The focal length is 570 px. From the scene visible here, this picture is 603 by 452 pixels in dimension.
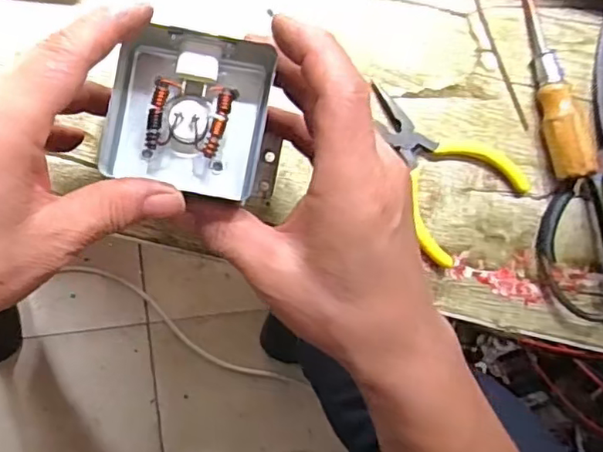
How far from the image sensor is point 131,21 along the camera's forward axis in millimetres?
234

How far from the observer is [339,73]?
0.24 m

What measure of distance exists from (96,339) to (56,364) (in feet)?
0.22

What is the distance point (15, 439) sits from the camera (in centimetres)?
75.6

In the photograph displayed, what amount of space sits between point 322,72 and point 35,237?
0.13 metres

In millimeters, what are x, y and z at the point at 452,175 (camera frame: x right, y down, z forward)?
(93, -32, 415)

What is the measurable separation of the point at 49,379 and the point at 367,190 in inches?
27.36

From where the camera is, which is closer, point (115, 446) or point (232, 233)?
point (232, 233)

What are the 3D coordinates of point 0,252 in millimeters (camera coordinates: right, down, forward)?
(-115, 10, 201)

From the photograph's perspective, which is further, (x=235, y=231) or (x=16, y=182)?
(x=235, y=231)

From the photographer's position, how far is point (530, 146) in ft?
1.41

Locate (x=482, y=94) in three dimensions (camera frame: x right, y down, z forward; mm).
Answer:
(111, -85, 420)

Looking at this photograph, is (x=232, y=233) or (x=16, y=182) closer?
(x=16, y=182)

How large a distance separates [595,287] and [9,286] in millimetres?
383

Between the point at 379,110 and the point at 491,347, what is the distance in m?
0.56

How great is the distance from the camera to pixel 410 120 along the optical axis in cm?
40.2

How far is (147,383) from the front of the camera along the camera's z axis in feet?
2.69

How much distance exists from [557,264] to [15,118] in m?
0.37

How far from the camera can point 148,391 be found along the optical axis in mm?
819

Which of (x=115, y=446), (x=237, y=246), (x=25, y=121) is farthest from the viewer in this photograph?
(x=115, y=446)

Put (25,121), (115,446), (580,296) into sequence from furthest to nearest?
(115,446), (580,296), (25,121)

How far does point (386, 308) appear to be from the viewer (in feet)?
0.88

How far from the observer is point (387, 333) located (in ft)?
0.89
